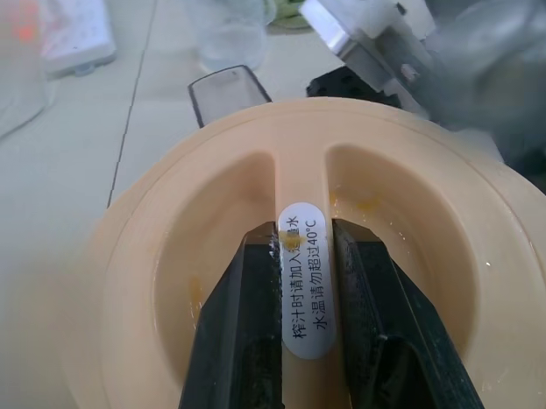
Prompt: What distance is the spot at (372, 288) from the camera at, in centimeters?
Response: 6.5 cm

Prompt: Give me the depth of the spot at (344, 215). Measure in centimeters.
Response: 12.0 cm

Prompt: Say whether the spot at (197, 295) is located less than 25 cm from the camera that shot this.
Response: yes

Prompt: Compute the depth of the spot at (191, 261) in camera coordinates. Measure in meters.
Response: 0.114 m

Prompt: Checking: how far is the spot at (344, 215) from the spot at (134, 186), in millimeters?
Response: 71 mm

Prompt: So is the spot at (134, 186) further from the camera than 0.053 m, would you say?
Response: yes

